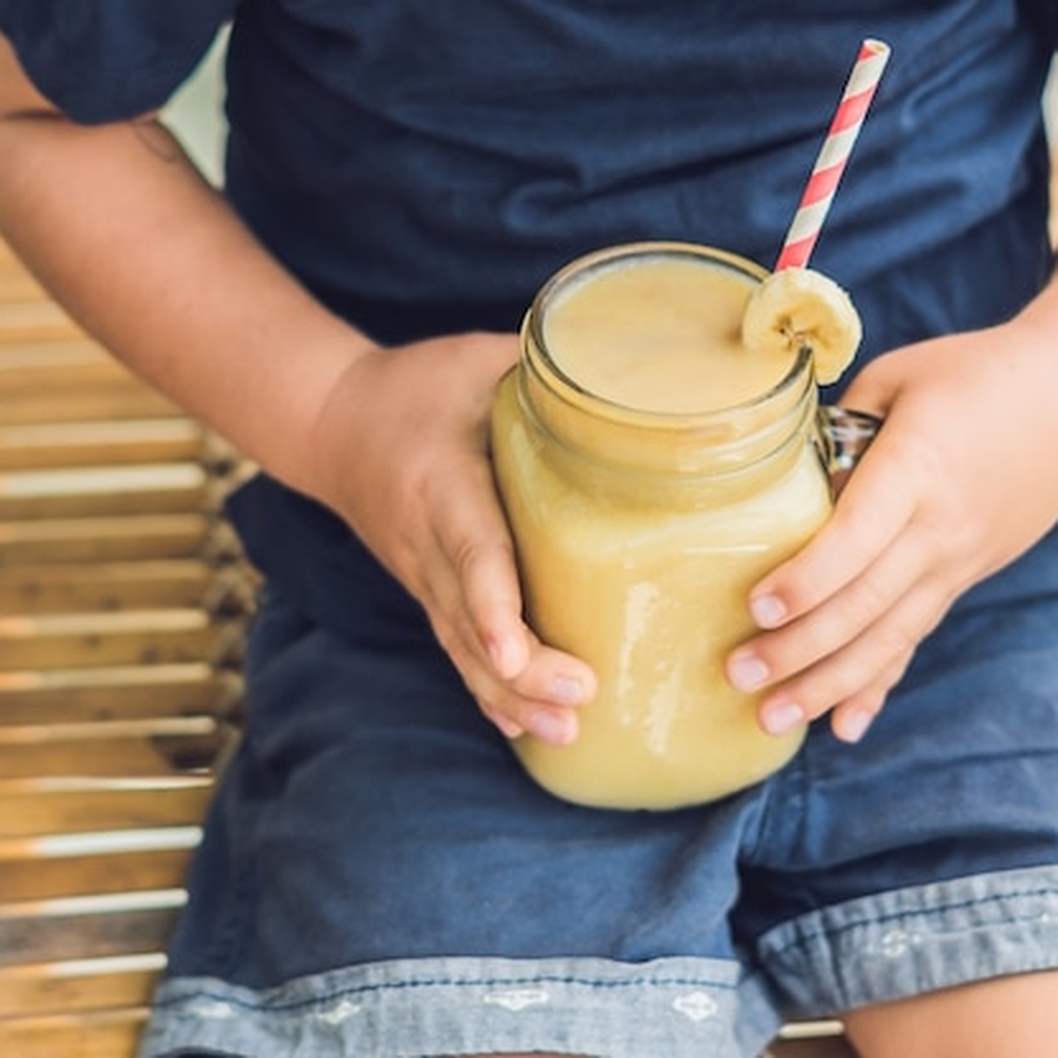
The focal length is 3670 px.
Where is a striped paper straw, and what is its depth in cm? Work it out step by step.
Position in the image: (833, 156)
Edge pixels: (787, 267), (879, 41)
Span in the image = √((879 - 787)² + (267 - 41)²) = 244 px
Physical span ≈ 5.3 cm
Depth = focal length · physical span / span in the image = 3670 · 5.3 / 244 = 79.7 cm
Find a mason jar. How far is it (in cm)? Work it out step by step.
Position in the image: (655, 513)
Edge pixels: (650, 244), (655, 808)
Span in the image = √((655 - 650)² + (808 - 244)²) = 564 px
Physical span ≈ 12.7 cm
Depth = focal length · physical span / span in the image = 3670 · 12.7 / 564 = 82.6 cm
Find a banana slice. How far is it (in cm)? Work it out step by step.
Position in the image: (803, 320)
Edge pixels: (752, 295), (858, 346)
Span in the image = √((858 - 752)² + (346 - 295)²) = 118 px
Physical span ≈ 2.6 cm
Depth = focal length · physical span / span in the image = 3670 · 2.6 / 118 = 80.9 cm
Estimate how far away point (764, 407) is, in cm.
79.5
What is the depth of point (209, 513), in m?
1.172
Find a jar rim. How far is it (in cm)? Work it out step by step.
Position in the image: (625, 260)
Edge pixels: (534, 300), (813, 379)
Span in the image = √((813 - 534)² + (379 - 300)²) = 290 px
Physical span ≈ 6.5 cm
Depth = focal length · physical span / span in the image = 3670 · 6.5 / 290 = 82.3 cm
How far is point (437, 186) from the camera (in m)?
0.937
